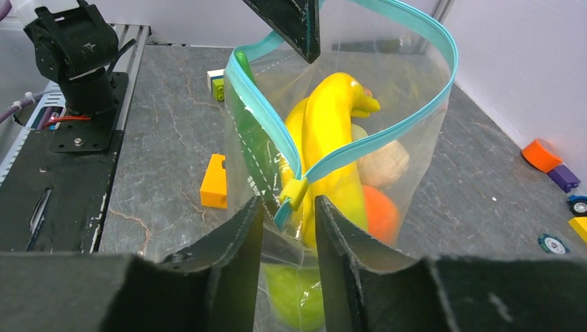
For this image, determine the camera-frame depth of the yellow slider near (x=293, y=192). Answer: ~0.145 metres
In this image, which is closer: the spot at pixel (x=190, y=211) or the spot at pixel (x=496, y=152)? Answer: the spot at pixel (x=190, y=211)
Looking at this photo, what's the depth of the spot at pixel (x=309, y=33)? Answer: ~0.233 metres
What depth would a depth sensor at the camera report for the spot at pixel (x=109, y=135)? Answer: ~0.422 metres
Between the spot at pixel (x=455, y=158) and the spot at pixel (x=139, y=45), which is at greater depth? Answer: the spot at pixel (x=139, y=45)
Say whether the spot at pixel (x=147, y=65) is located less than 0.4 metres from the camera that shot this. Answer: no
